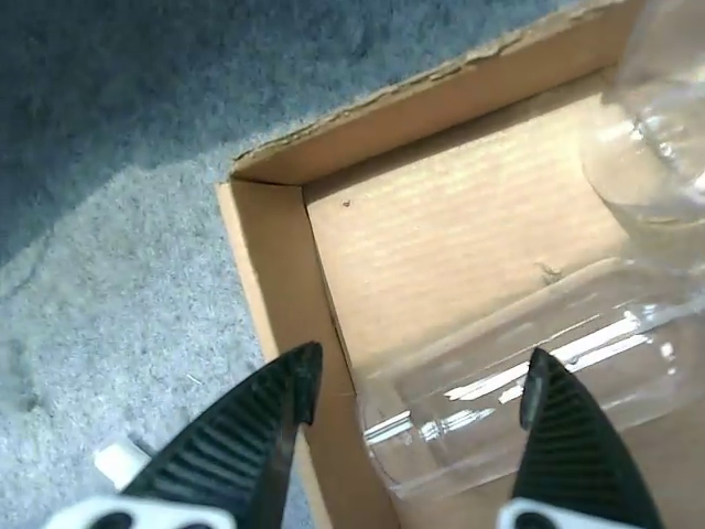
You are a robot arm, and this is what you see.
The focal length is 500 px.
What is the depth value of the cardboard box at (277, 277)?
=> 15.7 cm.
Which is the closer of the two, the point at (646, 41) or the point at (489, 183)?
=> The point at (646, 41).
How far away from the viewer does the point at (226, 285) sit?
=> 20.0 cm.
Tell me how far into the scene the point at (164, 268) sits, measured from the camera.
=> 21.0 cm.
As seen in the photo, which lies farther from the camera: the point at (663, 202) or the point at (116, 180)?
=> The point at (116, 180).
